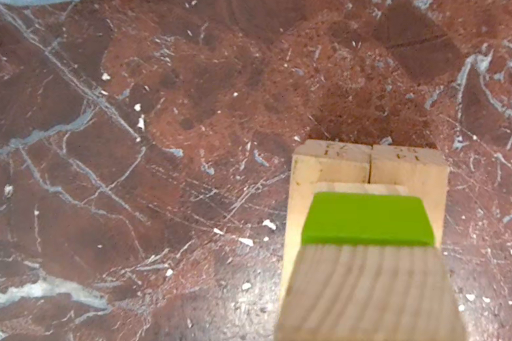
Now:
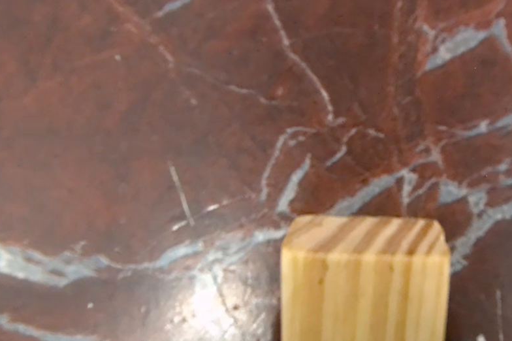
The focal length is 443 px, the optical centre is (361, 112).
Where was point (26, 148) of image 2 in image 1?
out of view
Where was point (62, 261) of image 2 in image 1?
out of view
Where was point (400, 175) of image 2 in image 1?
out of view
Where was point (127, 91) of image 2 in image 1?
out of view
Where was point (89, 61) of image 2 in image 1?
out of view
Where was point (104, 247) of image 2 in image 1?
out of view
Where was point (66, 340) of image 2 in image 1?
out of view
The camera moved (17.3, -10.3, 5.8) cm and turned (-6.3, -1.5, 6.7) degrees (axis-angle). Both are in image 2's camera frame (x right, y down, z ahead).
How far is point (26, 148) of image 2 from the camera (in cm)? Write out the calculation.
Same point in image 1: out of view, so can't triangulate
Depth by eye ≈ 8.7 cm
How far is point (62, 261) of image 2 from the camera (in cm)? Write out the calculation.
Same point in image 1: out of view, so can't triangulate
Depth by eye ≈ 9.2 cm
